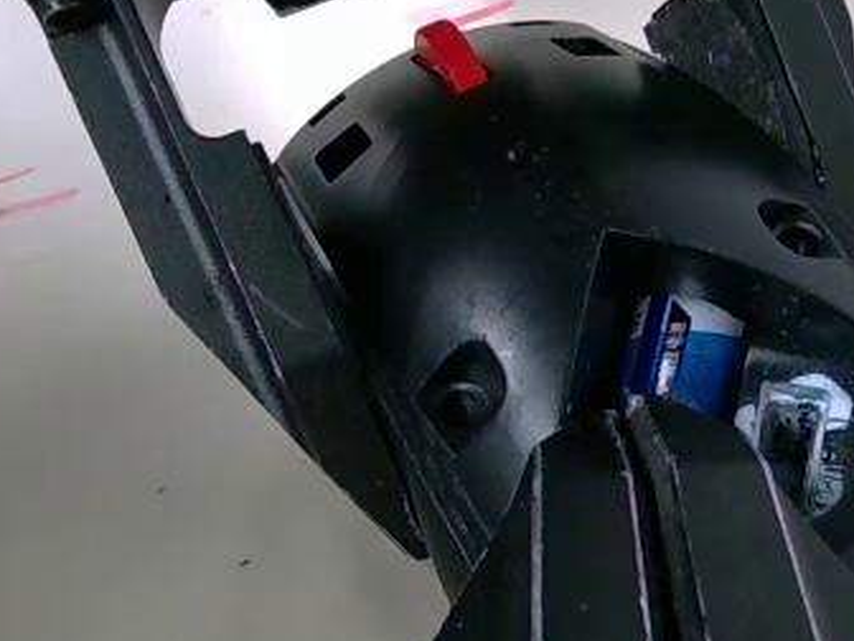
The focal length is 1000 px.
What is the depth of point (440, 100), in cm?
11.6
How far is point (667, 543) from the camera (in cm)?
7.0
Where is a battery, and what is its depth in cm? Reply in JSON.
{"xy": [684, 357], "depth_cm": 10.2}
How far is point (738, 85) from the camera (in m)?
0.124
